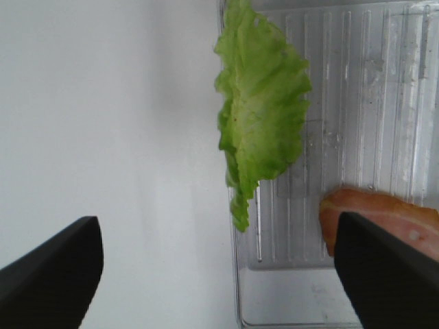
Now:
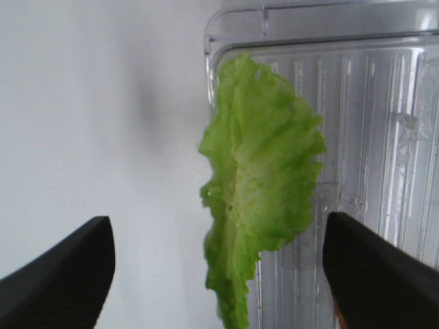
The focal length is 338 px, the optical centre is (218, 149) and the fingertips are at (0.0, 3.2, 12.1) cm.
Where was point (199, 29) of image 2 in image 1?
out of view
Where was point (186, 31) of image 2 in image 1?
out of view
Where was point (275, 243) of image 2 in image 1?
[271, 173]
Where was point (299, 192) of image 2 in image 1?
[290, 126]
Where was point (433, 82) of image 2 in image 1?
[396, 32]
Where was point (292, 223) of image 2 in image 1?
[284, 155]
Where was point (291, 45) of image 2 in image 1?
[283, 2]
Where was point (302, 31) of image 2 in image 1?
out of view
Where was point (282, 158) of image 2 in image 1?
[276, 96]
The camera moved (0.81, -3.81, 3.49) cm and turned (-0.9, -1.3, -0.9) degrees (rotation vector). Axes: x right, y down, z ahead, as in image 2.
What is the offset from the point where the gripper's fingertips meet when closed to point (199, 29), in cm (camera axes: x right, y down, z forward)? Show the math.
In image 1: out of view, so can't triangulate
Depth by eye: about 16.1 cm
Right of the camera = (x - centre x) * depth / focal length = (199 - 218) * 16.1 / 338 = -0.9 cm
Down from the camera = (y - centre y) * depth / focal length = (29 - 149) * 16.1 / 338 = -5.7 cm
Offset = (right, down, depth) - fingertips = (-0.9, -5.7, 16.1) - (0.0, 3.2, 12.1) = (-0.9, -8.9, 4.0) cm
Would closing now pinch that exact spot? no
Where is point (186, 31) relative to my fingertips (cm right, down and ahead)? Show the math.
In image 1: out of view, so can't triangulate
Depth by eye: about 16.1 cm
Right of the camera = (x - centre x) * depth / focal length = (186 - 218) * 16.1 / 338 = -1.5 cm
Down from the camera = (y - centre y) * depth / focal length = (31 - 149) * 16.1 / 338 = -5.6 cm
Offset = (right, down, depth) - fingertips = (-1.5, -5.6, 16.1) - (0.0, 3.2, 12.1) = (-1.5, -8.8, 4.0) cm
Would closing now pinch that exact spot? no
